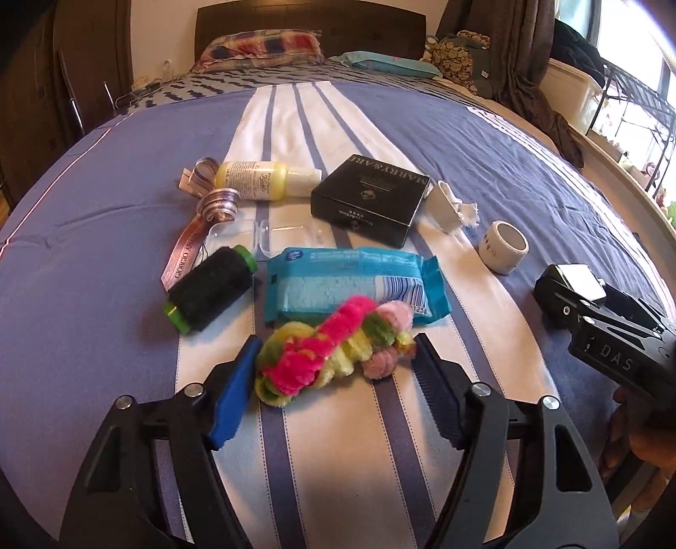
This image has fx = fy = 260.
Let me know the depth of the bed at pixel (421,139).
A) 107.6 cm B) 31.4 cm C) 58.1 cm
Answer: B)
depth of the spot at pixel (303,287)
A) 12.1 cm B) 5.6 cm
Answer: A)
Tell which is farther away: the spot at pixel (271,197) or the spot at pixel (366,251).
A) the spot at pixel (271,197) B) the spot at pixel (366,251)
Answer: A)
How far away does the spot at pixel (245,153) sit from the point where this was shot?
A) 25.6 cm B) 43.2 cm
Answer: A)
I'd like to know which is nearer the camera: the spot at pixel (242,435) or the spot at pixel (417,101).
A) the spot at pixel (417,101) B) the spot at pixel (242,435)
Answer: B)
What is the direct line distance between the spot at pixel (366,251) and the bed at pixel (421,139)?
A) 13.0 cm B) 26.9 cm
Answer: B)
what is distance of the spot at pixel (301,69) to the camera
A) 83.4 cm B) 46.2 cm
Answer: A)
